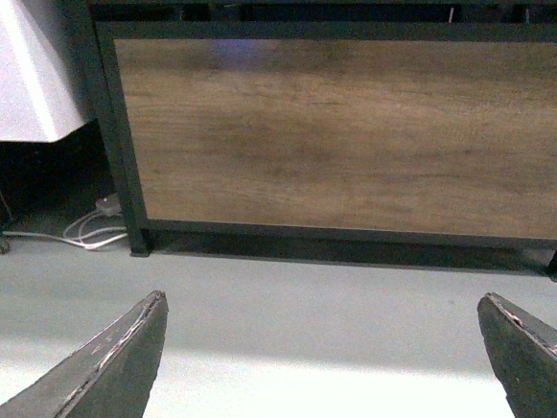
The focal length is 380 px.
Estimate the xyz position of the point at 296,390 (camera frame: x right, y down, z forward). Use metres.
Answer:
(0.031, 0.314, 0.647)

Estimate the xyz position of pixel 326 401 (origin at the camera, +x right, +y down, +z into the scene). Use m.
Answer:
(0.080, 0.323, 0.626)

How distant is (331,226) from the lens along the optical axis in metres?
0.841

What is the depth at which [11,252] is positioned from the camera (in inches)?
40.86

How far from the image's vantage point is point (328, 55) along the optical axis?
66.8cm

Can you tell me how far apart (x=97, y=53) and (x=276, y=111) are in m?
0.360

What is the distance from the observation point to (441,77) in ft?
2.181

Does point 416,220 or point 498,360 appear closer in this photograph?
point 498,360

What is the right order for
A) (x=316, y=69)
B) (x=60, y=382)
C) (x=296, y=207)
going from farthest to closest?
1. (x=296, y=207)
2. (x=316, y=69)
3. (x=60, y=382)

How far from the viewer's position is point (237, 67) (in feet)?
2.285

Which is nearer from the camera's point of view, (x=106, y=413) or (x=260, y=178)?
(x=106, y=413)

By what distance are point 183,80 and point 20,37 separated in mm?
291

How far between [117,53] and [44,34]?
0.159m

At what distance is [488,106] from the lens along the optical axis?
0.676m

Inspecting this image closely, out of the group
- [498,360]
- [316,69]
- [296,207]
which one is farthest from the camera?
[296,207]

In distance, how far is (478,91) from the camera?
1.985 feet

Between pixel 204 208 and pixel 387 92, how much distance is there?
0.450 m

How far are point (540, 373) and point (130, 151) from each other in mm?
826

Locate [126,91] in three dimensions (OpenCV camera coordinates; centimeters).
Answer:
(-29.2, -22.5, 74.4)

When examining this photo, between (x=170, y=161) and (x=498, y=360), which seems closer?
(x=498, y=360)

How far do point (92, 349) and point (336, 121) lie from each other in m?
0.680

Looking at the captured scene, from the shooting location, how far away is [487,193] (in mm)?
758

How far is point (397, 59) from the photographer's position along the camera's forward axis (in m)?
0.652
